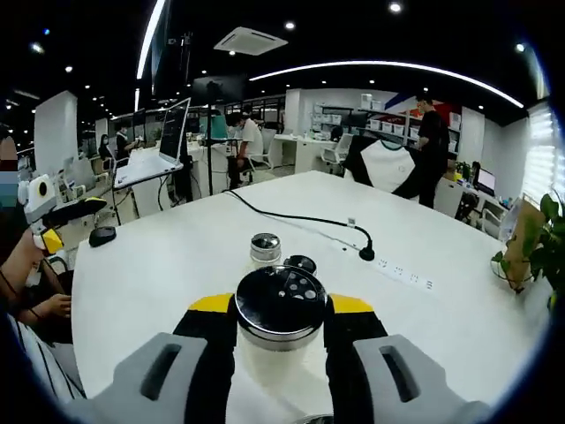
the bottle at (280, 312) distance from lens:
9.3 cm
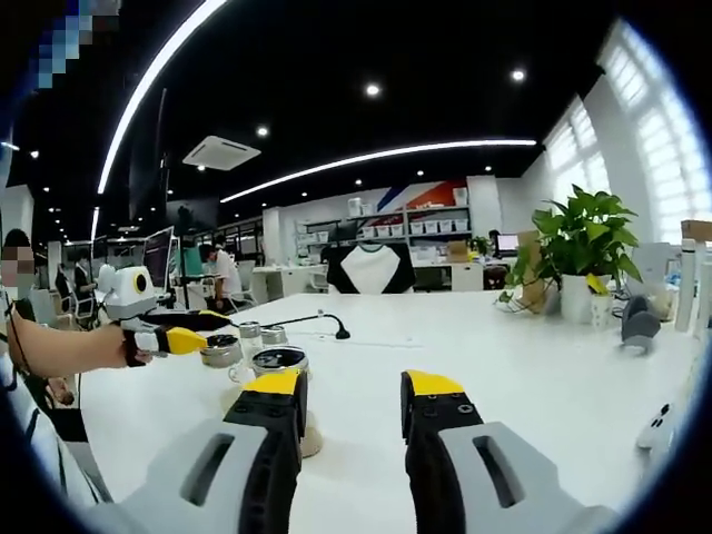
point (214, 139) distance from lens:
220.5 cm
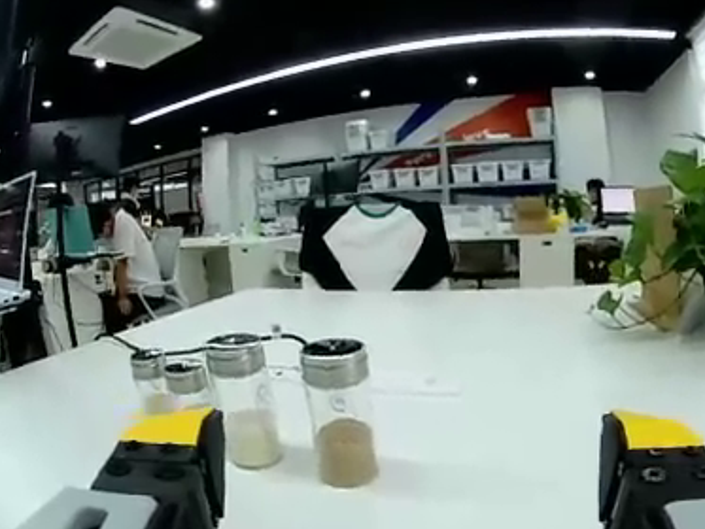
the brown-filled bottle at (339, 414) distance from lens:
30.0 cm
